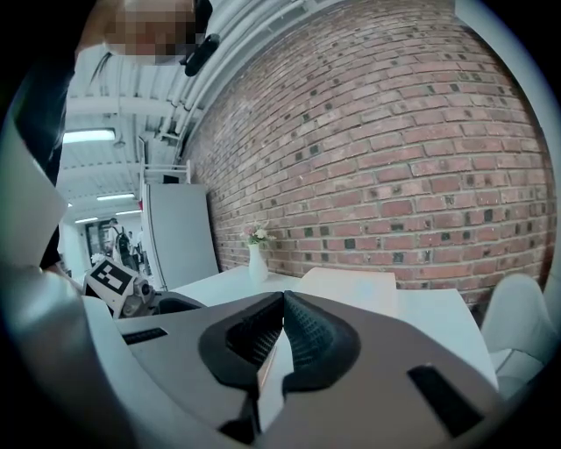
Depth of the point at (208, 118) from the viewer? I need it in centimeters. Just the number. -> 125.5
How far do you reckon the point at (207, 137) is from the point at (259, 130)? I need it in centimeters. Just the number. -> 99.4
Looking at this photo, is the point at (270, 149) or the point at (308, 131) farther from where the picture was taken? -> point at (270, 149)
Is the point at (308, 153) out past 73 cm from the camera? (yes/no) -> No
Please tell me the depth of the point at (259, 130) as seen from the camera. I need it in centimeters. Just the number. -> 74.1
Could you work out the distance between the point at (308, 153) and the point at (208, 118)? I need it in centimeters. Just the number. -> 158.1
